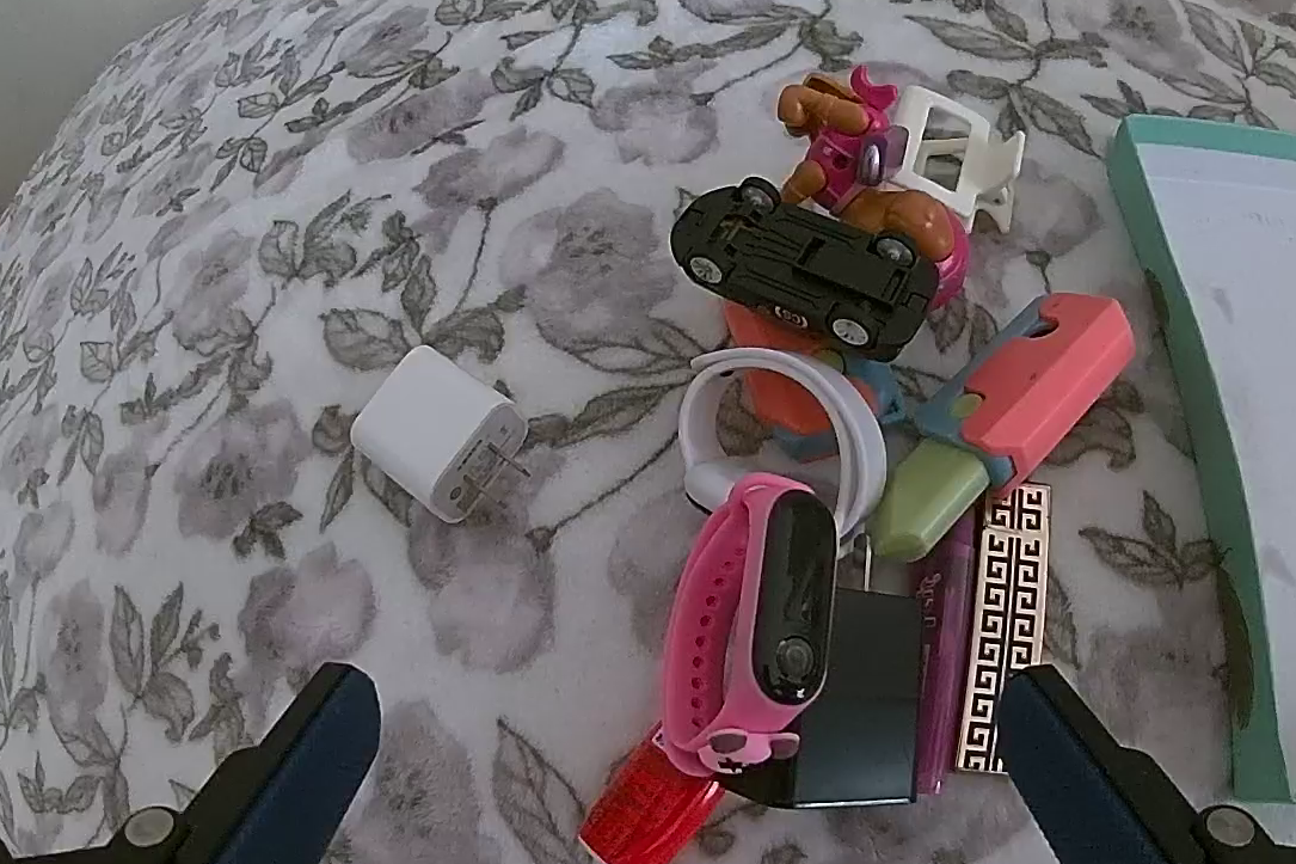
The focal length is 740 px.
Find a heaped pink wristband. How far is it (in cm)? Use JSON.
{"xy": [743, 666], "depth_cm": 13.6}
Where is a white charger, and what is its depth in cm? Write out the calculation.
Position in the image: (437, 429)
Edge pixels: (399, 484), (484, 383)
Size in pixels = √((484 − 399)² + (484 − 383)²) = 132 px
True size ≈ 4.1 cm
Depth = focal length × true size / size in pixels = 740 × 4.1 / 132 = 23.0 cm
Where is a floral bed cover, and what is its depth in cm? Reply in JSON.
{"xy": [450, 133], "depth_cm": 30.7}
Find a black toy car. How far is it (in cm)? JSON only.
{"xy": [842, 283], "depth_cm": 18.4}
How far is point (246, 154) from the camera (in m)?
0.355
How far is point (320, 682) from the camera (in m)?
0.095
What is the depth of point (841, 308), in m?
0.182
